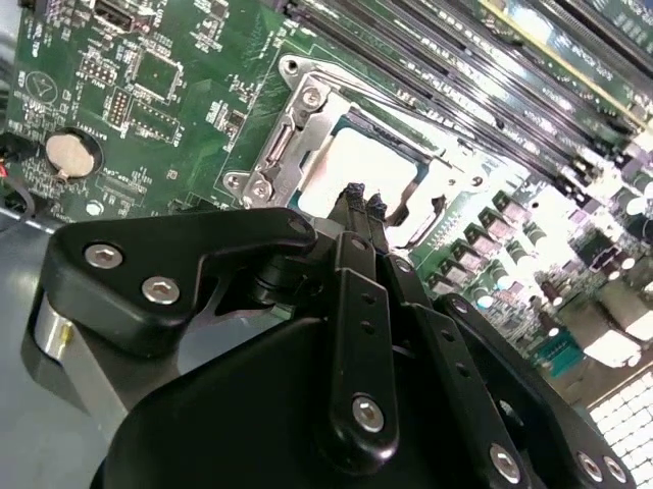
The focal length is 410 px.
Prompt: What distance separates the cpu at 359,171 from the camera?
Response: approximately 0.17 meters

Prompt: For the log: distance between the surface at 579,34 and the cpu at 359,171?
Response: approximately 0.09 meters

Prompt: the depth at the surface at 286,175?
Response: approximately 0.17 meters

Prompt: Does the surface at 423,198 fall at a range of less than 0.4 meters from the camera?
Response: yes

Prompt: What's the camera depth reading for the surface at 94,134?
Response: approximately 0.17 meters

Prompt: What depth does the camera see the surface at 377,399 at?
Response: approximately 0.07 meters

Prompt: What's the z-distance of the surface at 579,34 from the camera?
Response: approximately 0.15 meters

